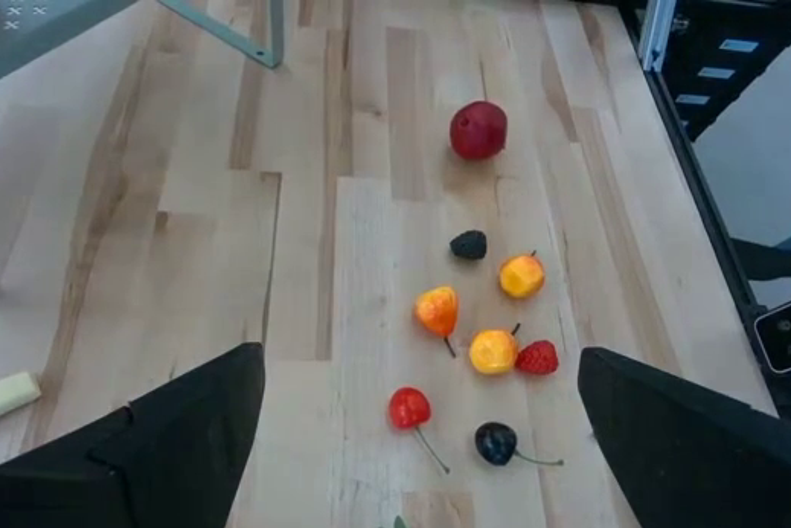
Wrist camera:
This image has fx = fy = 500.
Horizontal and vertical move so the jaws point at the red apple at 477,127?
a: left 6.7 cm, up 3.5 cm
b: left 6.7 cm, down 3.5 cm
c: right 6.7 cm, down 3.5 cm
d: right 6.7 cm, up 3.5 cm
d: right 6.7 cm, up 3.5 cm
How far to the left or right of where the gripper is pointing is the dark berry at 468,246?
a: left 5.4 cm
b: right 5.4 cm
b: right 5.4 cm
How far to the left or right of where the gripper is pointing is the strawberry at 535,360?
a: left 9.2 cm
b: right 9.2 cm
b: right 9.2 cm
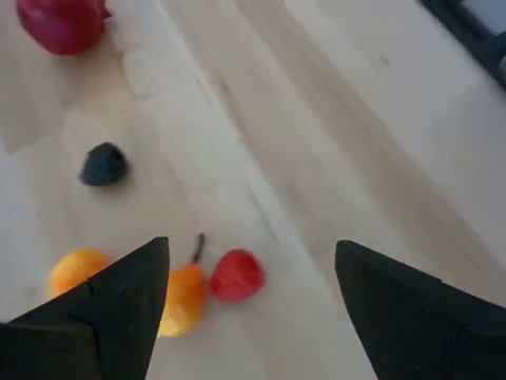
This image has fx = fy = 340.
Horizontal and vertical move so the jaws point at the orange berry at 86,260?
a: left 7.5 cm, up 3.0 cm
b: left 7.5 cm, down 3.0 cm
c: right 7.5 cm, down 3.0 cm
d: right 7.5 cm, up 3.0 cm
b: left 7.5 cm, down 3.0 cm
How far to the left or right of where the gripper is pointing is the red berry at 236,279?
Left 0.4 cm
